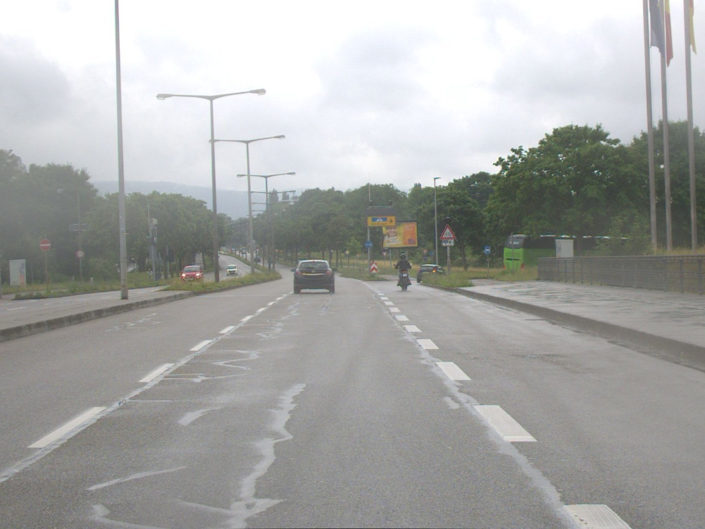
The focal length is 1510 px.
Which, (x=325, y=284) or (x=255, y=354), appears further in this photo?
(x=325, y=284)

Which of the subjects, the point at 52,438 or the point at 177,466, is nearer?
the point at 177,466

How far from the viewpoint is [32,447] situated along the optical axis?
11.3 metres

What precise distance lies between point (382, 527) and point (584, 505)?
131 centimetres

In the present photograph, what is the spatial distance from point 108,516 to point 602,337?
18.3m

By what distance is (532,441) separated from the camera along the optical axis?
38.0ft

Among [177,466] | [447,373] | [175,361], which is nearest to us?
[177,466]

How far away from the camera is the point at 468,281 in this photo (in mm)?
66758

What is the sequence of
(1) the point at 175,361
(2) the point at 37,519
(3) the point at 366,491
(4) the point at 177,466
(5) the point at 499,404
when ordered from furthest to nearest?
(1) the point at 175,361
(5) the point at 499,404
(4) the point at 177,466
(3) the point at 366,491
(2) the point at 37,519

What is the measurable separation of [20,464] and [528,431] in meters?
4.09

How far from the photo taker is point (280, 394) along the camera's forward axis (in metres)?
15.3

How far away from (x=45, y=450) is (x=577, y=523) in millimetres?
4621

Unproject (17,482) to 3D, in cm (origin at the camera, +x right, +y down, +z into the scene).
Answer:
(-212, 137, 953)

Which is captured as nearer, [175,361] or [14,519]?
[14,519]

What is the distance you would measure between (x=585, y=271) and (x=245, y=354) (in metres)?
40.9

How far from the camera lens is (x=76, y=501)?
29.1 feet

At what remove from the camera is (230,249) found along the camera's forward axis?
78.4 m

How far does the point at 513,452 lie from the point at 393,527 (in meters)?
3.03

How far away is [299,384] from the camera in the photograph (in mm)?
16798

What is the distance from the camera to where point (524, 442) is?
1166 cm

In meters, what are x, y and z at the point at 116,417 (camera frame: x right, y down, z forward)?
(-2.09, 1.34, 13.33)

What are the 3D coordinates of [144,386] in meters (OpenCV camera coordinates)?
(-2.29, 1.33, 16.57)

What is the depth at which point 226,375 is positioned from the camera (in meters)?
18.0
